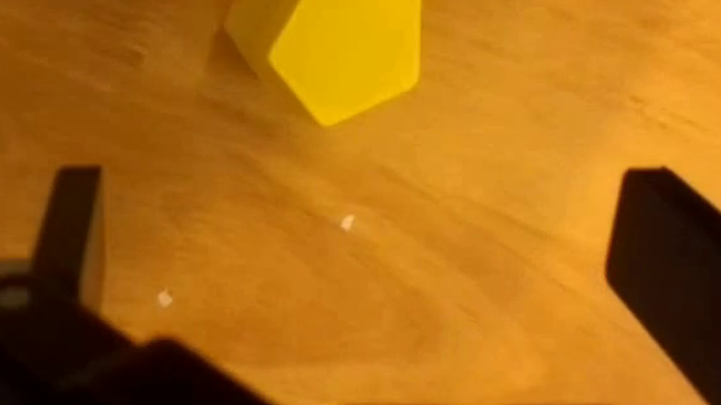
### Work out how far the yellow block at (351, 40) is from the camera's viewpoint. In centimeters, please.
It's 22 centimeters away.

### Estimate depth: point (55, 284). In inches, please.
5 inches from the camera.

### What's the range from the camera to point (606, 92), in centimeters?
The camera is 31 centimeters from point (606, 92).

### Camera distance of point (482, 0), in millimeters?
Point (482, 0) sits about 283 millimeters away.

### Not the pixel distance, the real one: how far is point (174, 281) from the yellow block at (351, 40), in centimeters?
Around 10 centimeters, point to point.

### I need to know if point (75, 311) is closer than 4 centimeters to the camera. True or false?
false

